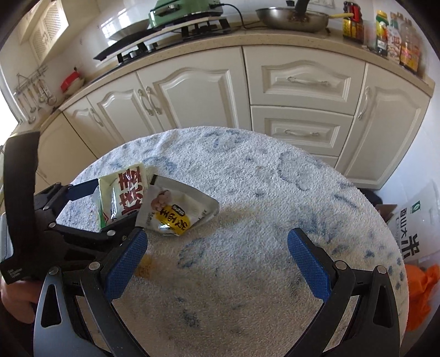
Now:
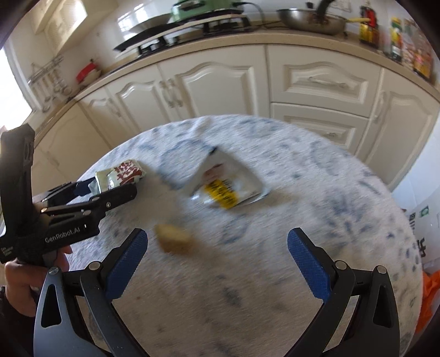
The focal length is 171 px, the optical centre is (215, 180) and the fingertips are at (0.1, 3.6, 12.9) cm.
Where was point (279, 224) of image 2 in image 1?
[236, 249]
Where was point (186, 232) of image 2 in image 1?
[146, 255]
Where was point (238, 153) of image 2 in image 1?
[200, 171]
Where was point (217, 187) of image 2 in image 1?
[168, 213]
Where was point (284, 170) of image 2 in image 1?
[247, 188]
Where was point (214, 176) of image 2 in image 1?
[162, 203]
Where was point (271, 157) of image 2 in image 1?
[234, 173]
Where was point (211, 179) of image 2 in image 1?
[160, 206]
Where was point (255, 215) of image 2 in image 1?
[212, 240]
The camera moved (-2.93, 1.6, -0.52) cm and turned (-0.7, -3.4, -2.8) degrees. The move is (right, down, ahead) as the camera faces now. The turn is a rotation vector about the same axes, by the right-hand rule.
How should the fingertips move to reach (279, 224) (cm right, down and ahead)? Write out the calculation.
Match in image 1: (236, 249)
Lens distortion: too large to triangulate
Estimated depth: about 12.5 cm
Right of the camera: about 5.0 cm
Down from the camera: about 3.5 cm
From the fingertips = (right, down, depth) - fingertips = (5.0, 3.5, 12.5) - (0.1, 3.6, 12.9) = (4.9, -0.1, -0.4) cm
Would the fingertips close on that exact spot? maybe
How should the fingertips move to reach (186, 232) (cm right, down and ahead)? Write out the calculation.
Match in image 1: (146, 255)
Lens distortion: too large to triangulate
Estimated depth: about 13.9 cm
Right of the camera: about -2.5 cm
Down from the camera: about 4.4 cm
From the fingertips = (right, down, depth) - fingertips = (-2.5, 4.4, 13.9) - (0.1, 3.6, 12.9) = (-2.6, 0.8, 1.0) cm
Would the fingertips close on that exact spot? maybe
